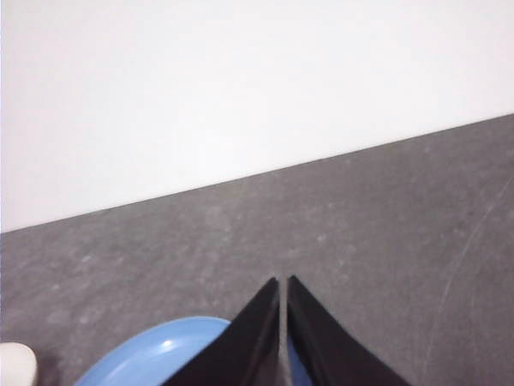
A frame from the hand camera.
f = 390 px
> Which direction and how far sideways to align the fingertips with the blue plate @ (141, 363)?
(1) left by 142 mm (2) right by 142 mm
(1)
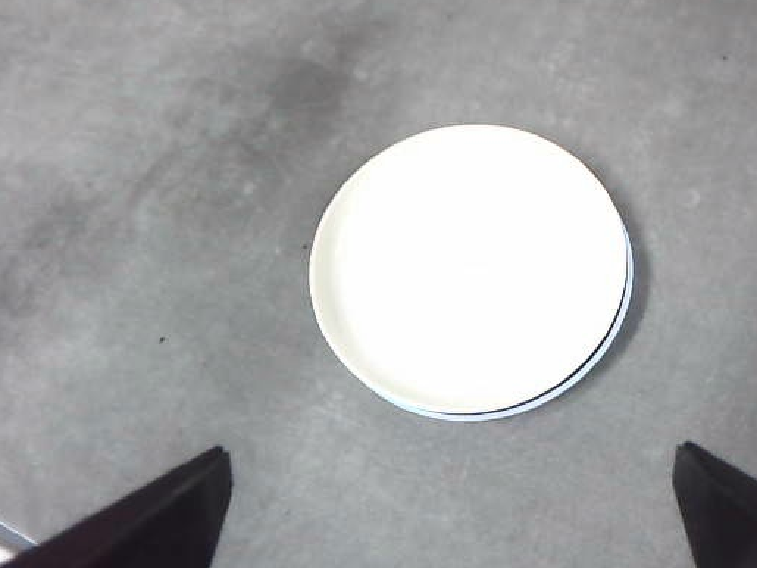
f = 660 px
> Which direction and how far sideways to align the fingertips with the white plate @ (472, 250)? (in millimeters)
Right by 14 mm
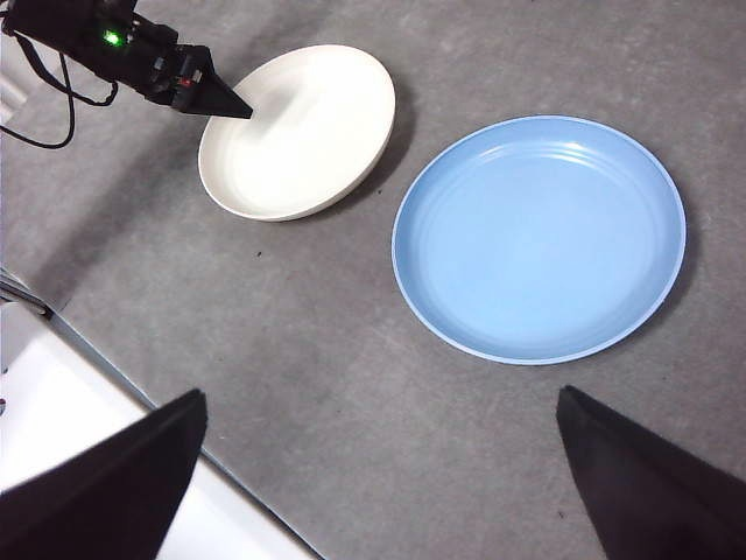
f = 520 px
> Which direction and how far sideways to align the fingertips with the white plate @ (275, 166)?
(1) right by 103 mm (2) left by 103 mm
(2)
